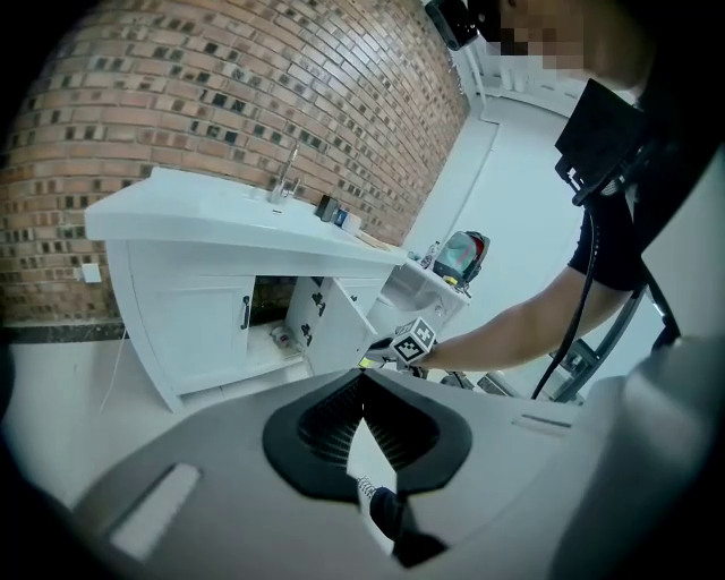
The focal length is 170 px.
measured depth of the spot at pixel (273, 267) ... 41.6 cm
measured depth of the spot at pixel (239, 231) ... 27.3 cm
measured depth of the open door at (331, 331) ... 58.0 cm
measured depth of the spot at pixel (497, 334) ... 29.2 cm
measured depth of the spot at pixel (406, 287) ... 161.2 cm
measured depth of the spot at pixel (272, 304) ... 95.7 cm
